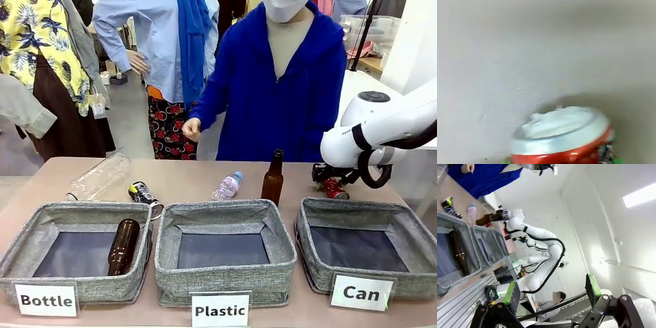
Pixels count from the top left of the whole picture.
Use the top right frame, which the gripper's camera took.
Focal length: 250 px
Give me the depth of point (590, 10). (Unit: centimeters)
~14.5 centimeters.

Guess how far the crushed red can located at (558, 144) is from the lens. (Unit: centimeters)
~11.3 centimeters.

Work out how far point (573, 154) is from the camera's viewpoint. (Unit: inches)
~4.5 inches.

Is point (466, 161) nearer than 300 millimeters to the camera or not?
Yes.

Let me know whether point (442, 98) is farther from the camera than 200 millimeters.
No.

